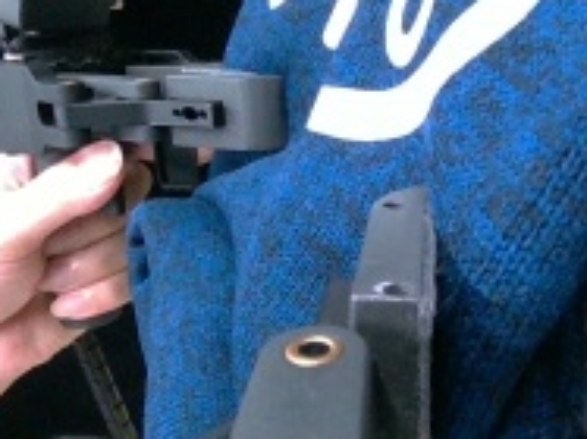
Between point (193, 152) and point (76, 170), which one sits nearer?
point (76, 170)

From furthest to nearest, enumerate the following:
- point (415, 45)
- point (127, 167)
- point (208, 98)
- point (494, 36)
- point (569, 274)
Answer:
point (127, 167), point (208, 98), point (415, 45), point (494, 36), point (569, 274)

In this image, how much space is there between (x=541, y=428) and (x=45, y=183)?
0.662ft

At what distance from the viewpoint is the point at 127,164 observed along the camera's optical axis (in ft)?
0.882

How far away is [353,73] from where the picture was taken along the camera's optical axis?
168mm

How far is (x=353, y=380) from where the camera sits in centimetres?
6.4

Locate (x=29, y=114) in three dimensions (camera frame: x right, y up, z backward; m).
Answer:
(-0.080, 0.033, -0.230)

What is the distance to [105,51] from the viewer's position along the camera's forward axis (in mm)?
289

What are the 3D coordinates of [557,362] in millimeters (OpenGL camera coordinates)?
(34, -19, -86)

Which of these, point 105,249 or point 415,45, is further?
point 105,249

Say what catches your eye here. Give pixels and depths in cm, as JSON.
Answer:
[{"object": "knit", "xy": [519, 333], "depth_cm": 8.0}]

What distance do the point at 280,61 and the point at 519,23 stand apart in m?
0.134

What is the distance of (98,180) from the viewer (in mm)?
239

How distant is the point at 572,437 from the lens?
8.5 cm

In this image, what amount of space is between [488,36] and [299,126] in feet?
0.383

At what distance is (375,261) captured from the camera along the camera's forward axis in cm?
8.1

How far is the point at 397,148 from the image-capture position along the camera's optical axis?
0.416ft

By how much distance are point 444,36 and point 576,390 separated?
0.233 feet
